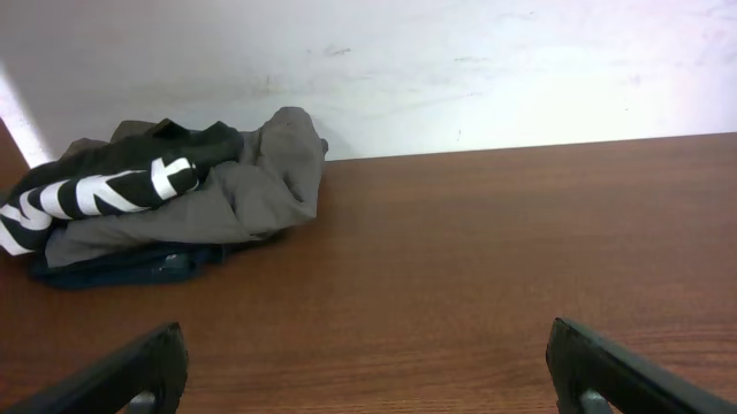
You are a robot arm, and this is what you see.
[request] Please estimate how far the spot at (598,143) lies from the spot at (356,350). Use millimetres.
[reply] 546 millimeters
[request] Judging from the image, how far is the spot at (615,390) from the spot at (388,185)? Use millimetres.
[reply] 474 millimeters
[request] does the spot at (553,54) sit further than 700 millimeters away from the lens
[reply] No
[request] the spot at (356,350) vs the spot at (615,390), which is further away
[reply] The spot at (356,350)
